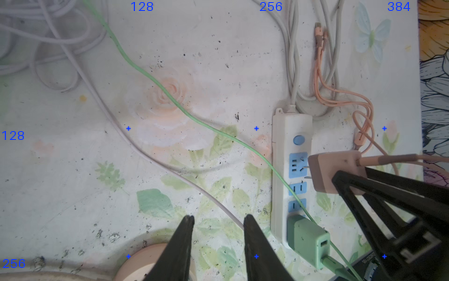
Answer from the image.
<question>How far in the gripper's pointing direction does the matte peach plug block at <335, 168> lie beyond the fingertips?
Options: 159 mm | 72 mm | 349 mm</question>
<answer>72 mm</answer>
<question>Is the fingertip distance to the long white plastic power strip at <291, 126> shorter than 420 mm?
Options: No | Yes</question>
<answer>Yes</answer>
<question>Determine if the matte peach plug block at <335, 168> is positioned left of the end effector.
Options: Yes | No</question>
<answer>No</answer>
